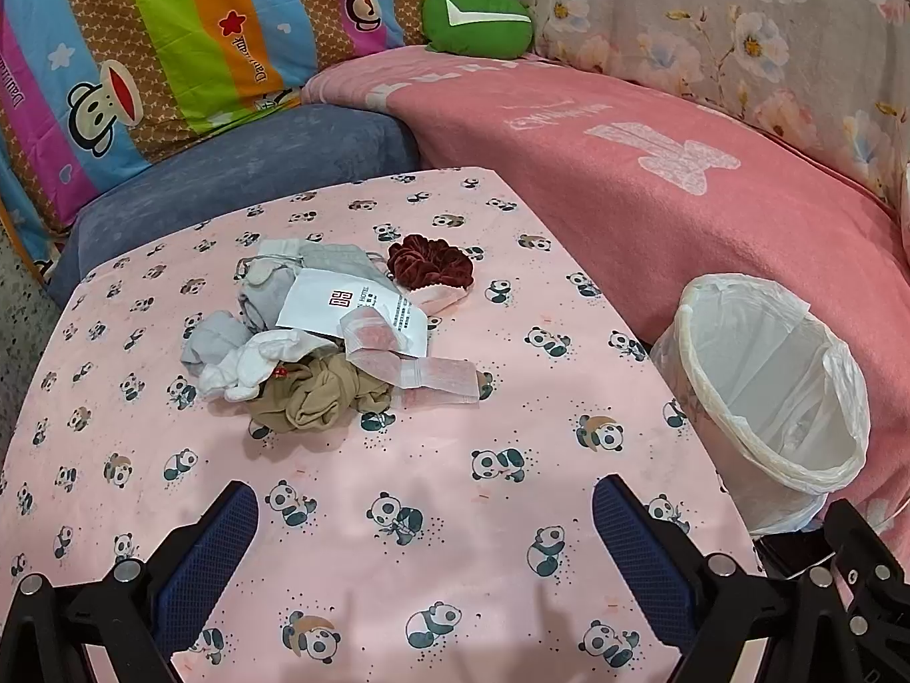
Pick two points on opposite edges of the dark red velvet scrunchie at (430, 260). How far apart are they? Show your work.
Physical span ≈ 7.5 cm
Edges: (387, 262), (470, 260)
Span in the image = √((470 − 387)² + (262 − 260)²) = 83 px
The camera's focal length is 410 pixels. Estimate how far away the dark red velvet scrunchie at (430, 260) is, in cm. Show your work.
Depth = focal length × physical span ÷ span in the image = 410 × 7.5 ÷ 83 = 37.0 cm
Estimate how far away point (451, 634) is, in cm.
18.8
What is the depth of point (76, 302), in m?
0.429
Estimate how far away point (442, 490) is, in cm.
24.5
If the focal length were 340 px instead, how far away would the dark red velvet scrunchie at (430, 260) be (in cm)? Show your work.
Depth = focal length × physical span ÷ span in the image = 340 × 7.5 ÷ 83 = 30.7 cm
